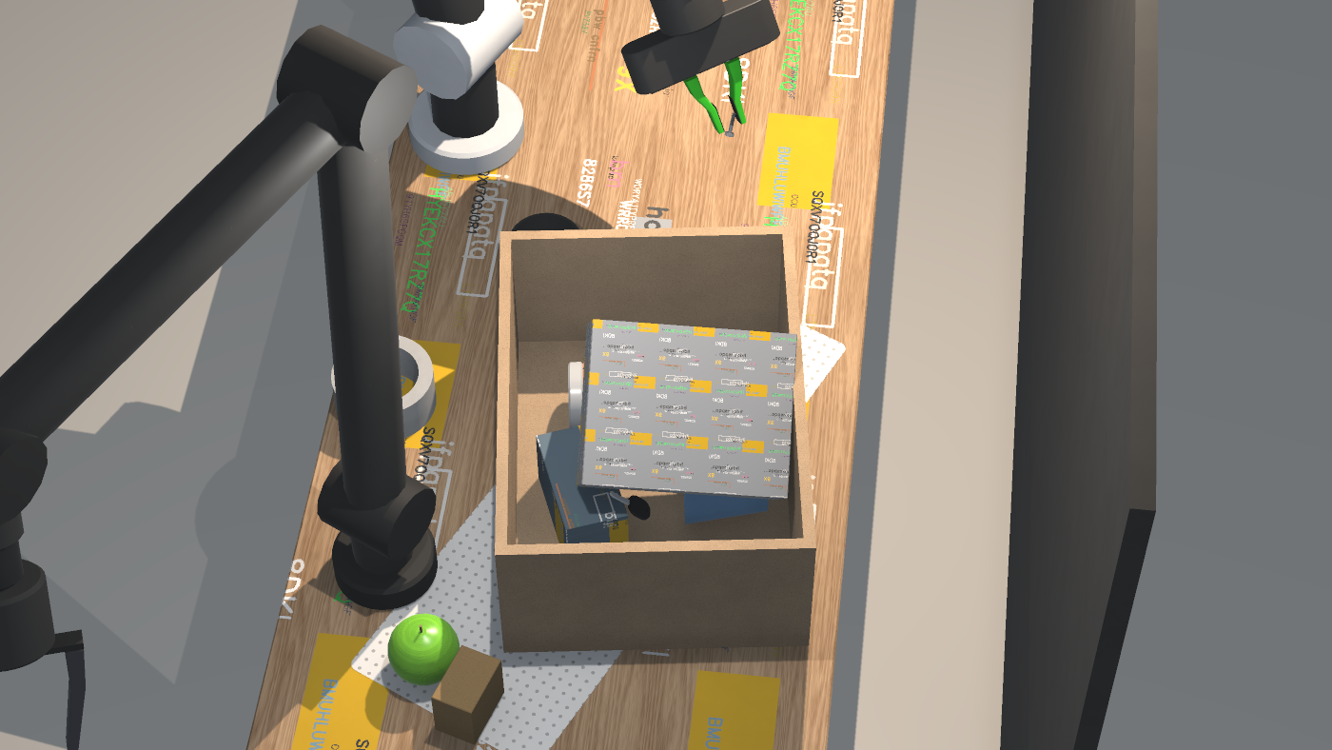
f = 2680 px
From the look of it, the key at 635,505 is 2.65 m from the camera.
In the real scene, the box at 467,695 and the key at 635,505 are separated by 0.26 m, point to point.
From point 714,242 to point 676,184 it is 0.28 m.
